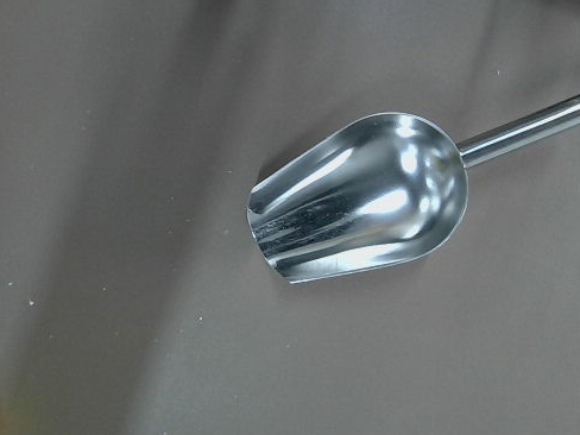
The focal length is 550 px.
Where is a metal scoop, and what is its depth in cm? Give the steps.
Pixel: (373, 197)
Edge pixels: (402, 113), (458, 224)
Span in pixels = sqrt((458 - 402)^2 + (224 - 113)^2) = 124 px
True span ≈ 8.2 cm
Distance from the camera = focal length * true span / span in pixels = 550 * 8.2 / 124 = 36.4 cm
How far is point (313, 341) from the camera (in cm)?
39.3
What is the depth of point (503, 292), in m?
0.40
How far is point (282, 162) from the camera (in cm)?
38.8
